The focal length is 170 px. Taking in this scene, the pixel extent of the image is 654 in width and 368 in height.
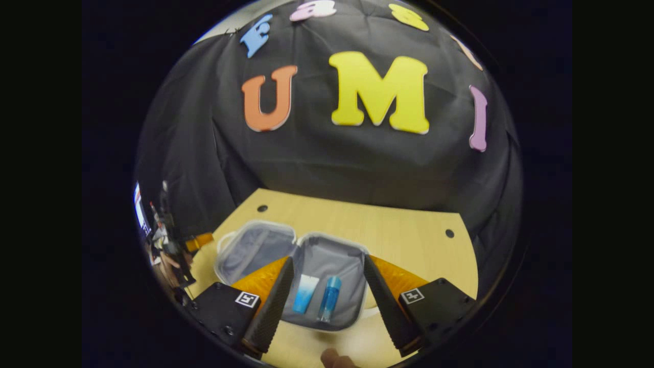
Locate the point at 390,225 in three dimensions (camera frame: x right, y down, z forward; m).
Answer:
(0.242, 0.104, 0.567)

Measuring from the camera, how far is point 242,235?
474 millimetres

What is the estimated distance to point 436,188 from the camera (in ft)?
1.908

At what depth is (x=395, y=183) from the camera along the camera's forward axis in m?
0.628

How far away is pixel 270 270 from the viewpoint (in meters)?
0.114

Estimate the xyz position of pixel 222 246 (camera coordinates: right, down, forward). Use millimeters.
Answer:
(-337, 178, 465)

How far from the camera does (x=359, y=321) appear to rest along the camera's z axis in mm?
276

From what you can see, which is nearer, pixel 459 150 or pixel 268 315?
pixel 268 315

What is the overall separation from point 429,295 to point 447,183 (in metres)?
0.682

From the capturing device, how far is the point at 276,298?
84 mm

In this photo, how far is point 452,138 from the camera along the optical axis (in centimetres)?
43.4

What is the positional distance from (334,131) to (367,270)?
0.561 meters

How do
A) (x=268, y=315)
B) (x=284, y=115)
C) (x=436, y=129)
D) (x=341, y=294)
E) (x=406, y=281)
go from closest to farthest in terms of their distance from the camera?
(x=268, y=315) → (x=406, y=281) → (x=341, y=294) → (x=436, y=129) → (x=284, y=115)

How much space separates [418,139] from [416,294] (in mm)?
599

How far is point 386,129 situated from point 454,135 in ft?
0.875

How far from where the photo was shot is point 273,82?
47.5 cm

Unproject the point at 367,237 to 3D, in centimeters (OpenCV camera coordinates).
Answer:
(14.7, 14.2, 52.5)

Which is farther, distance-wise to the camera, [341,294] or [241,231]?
[241,231]

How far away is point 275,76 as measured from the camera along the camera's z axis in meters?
0.456

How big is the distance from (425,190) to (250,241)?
687mm

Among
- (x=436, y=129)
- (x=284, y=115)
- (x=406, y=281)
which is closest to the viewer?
(x=406, y=281)

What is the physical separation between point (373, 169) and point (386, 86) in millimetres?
370
